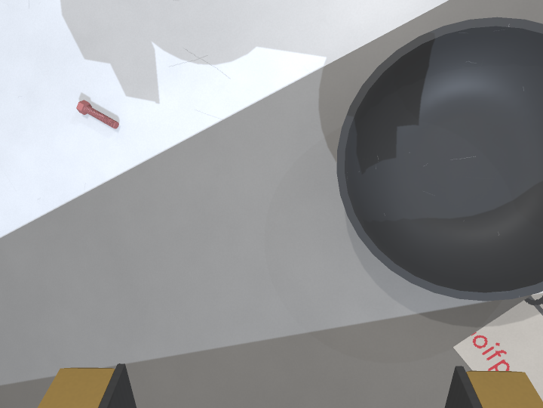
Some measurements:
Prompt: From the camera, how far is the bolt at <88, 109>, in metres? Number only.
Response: 0.221

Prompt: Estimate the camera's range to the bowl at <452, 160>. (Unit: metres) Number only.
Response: 0.174

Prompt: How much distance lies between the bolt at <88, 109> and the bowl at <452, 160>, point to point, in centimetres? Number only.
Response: 18.0

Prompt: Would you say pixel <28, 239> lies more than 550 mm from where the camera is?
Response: no

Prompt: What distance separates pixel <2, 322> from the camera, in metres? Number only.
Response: 0.250

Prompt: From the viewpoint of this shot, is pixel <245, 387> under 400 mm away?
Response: yes

